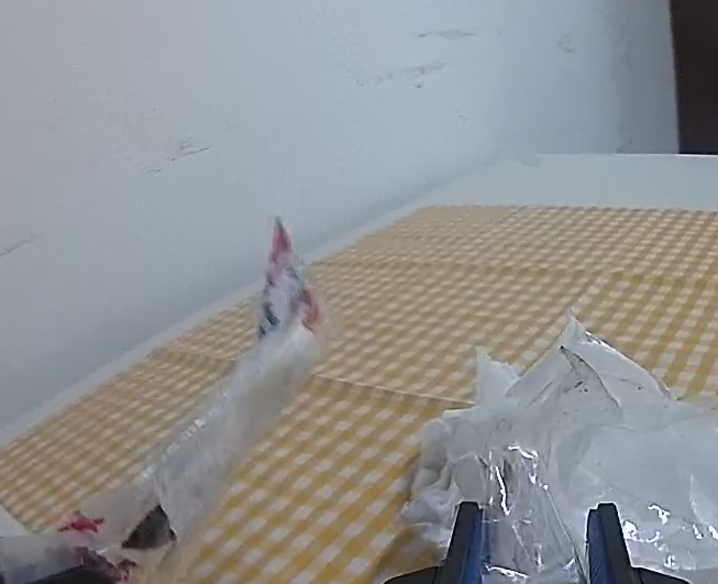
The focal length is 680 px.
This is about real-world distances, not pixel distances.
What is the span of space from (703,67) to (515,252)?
1907 millimetres

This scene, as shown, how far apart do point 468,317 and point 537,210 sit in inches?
14.50

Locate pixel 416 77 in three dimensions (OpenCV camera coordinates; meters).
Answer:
(0.090, -0.391, 1.195)

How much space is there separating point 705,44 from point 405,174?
162.4cm

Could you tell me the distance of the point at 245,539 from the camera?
1.279 ft

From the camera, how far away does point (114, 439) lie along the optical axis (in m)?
0.565

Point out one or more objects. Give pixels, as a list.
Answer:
- crumpled clear plastic-and-tissue wad (617, 470)

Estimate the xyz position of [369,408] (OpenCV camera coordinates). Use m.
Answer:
(0.007, 0.087, 0.508)

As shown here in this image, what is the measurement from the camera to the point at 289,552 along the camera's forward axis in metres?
0.370

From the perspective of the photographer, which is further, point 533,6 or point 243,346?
point 533,6

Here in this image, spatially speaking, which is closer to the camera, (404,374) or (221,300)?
(404,374)

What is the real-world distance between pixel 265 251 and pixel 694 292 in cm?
61.3

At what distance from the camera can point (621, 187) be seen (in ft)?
3.198

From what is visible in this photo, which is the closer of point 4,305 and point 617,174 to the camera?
point 4,305

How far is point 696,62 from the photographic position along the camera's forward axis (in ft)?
7.119

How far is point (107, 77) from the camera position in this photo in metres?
0.779

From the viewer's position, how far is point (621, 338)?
1.701ft

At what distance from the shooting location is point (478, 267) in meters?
0.749
